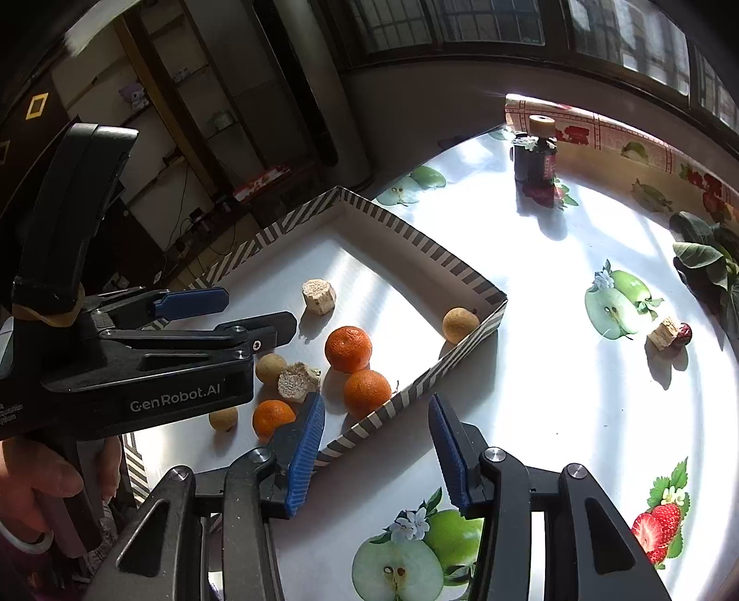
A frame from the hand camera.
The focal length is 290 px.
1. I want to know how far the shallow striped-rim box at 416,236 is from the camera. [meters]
Roughly 0.226 m
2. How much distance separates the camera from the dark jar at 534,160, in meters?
Roughly 0.256 m
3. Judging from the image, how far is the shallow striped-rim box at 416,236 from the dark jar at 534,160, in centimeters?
Roughly 20.3 cm
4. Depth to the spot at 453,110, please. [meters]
Roughly 1.121 m
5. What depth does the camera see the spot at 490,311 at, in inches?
Roughly 7.5 in
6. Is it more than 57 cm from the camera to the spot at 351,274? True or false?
False
